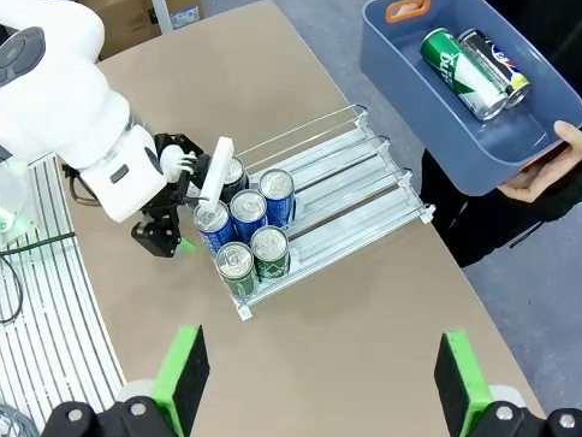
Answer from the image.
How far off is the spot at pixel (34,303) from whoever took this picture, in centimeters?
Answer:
Its depth is about 82.7 cm.
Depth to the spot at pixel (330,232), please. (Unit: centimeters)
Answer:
74.2 cm or so.
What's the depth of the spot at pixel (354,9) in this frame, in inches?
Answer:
Close to 85.5 in.
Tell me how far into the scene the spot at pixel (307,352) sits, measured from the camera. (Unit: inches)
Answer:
About 26.3 in.
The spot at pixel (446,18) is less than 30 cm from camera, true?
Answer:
no
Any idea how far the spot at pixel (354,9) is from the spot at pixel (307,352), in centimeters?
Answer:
approx 205.4 cm
